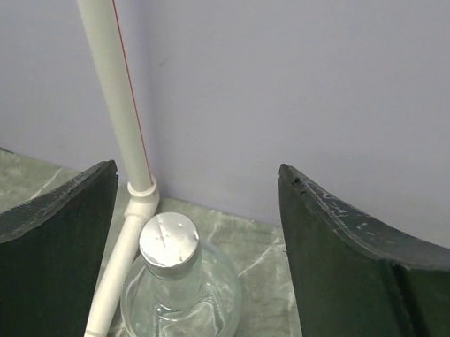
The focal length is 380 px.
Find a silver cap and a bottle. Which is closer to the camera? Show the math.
Silver cap: pixel (168, 240), depth ≈ 20.7 cm
Bottle: pixel (181, 296), depth ≈ 23.7 cm
Compare the depths: 20.7 < 23.7
Closer to the camera: silver cap
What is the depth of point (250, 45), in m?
0.295
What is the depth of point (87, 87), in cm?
39.4
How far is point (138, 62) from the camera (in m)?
0.347
